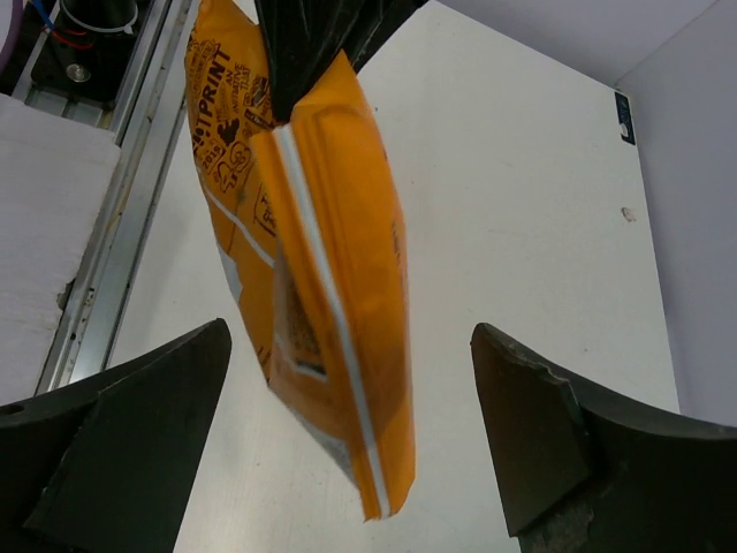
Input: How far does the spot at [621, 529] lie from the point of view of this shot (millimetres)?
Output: 68 millimetres.
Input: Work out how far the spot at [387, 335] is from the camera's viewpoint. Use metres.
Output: 0.144 metres.
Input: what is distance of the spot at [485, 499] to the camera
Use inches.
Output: 18.1 inches.
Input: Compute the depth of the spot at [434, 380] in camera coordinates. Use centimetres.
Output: 47.9 centimetres.
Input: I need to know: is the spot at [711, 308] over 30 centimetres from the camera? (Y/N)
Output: Y.
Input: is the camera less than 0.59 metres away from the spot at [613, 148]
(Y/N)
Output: N.
